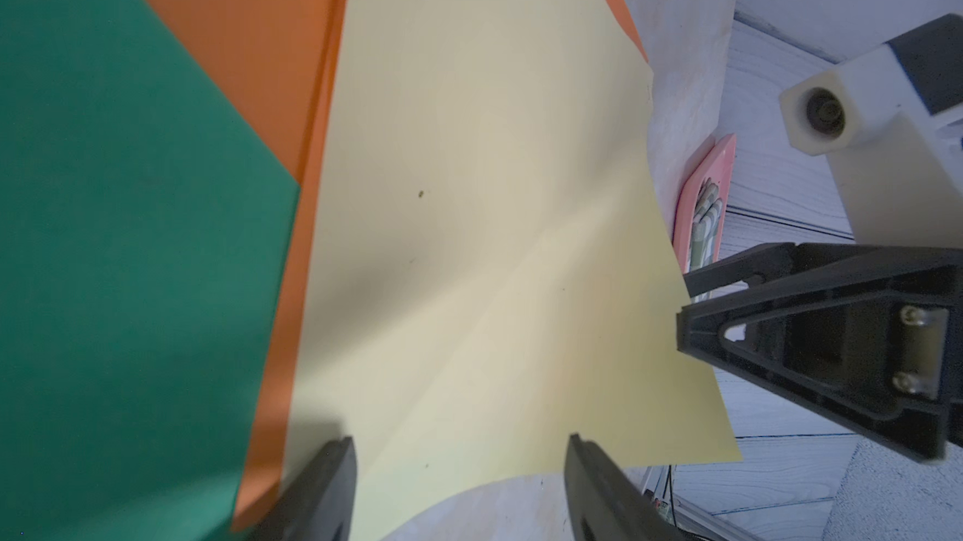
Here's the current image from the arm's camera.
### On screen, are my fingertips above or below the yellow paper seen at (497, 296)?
Below.

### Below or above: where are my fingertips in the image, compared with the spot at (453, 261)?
Below.

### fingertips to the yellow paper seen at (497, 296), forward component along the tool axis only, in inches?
1.5 in.

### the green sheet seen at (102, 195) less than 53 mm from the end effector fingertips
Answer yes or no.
No.

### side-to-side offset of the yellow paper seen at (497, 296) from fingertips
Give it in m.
0.017 m right.

